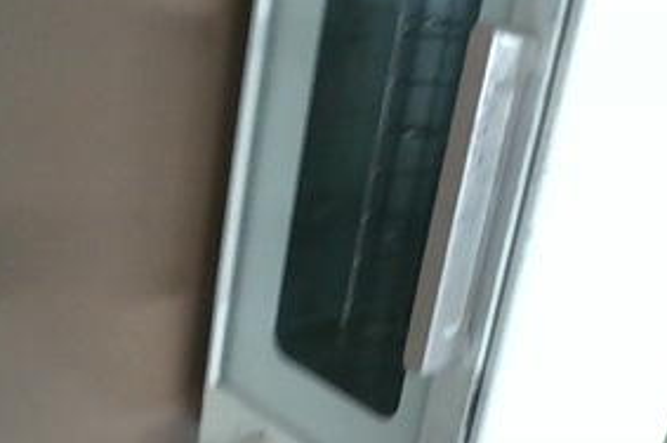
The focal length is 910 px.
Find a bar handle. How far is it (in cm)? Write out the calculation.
Location: (463, 201)
Opposite edges: (431, 372), (503, 29)
Apparent span = sqrt((503 - 431)^2 + (372 - 29)^2) = 350 px
True span: about 13.2 cm
Distance from the camera = focal length * true span / apparent span = 910 * 13.2 / 350 = 34.3 cm
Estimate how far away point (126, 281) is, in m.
0.461
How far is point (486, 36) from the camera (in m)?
0.315
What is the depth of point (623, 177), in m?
0.380
